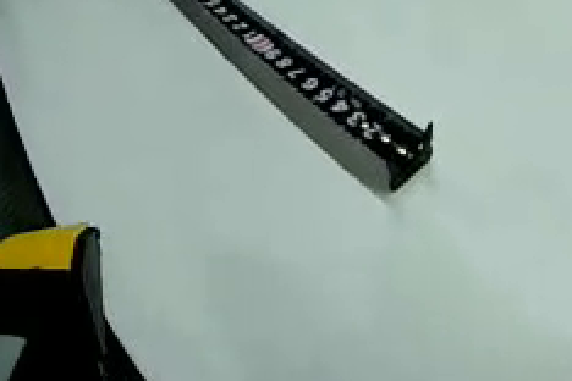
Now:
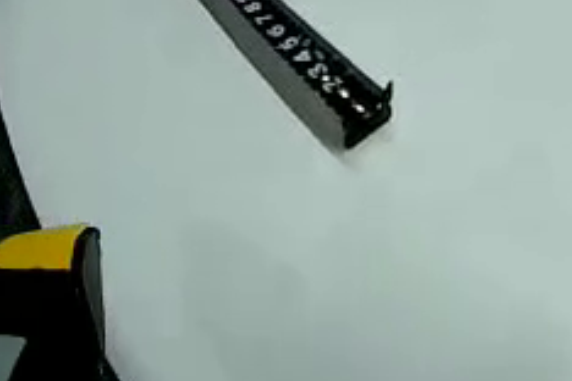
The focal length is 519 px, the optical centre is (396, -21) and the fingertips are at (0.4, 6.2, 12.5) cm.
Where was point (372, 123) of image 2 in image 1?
[415, 164]
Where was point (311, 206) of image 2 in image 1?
[356, 246]
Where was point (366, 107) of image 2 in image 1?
[408, 149]
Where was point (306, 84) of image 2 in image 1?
[347, 132]
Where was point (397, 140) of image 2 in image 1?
[437, 177]
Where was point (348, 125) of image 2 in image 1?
[392, 168]
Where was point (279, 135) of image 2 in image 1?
[322, 183]
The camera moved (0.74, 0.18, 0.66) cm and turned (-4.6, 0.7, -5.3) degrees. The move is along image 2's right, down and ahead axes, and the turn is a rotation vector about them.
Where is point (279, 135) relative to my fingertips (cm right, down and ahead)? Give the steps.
Same point in image 1: (322, 183)
Lens distortion: noticeable, but triangulation still works here
Corrected for the turn = (322, 183) rotated by (4.6, -0.7, 5.3) degrees = (301, 129)
Parallax in x = 301 - 279 = 22 px
Pixels from centre = 301 - 396 = -95 px
Depth = (focal length · move right - pixels from centre · move ahead) / parallax = (519 · 0.74 - (-95) · 0.66) / 22 = (384.06 - (-62.7)) / 22 = 446.76 / 22 = 20.3 cm
Right of the camera ≈ -4.8 cm
Down from the camera ≈ 6.4 cm
From the fingertips = (right, down, depth) - fingertips = (-4.8, 6.4, 20.3) - (0.4, 6.2, 12.5) = (-5.2, 0.2, 7.8) cm
Would closing now pinch that exact spot? no
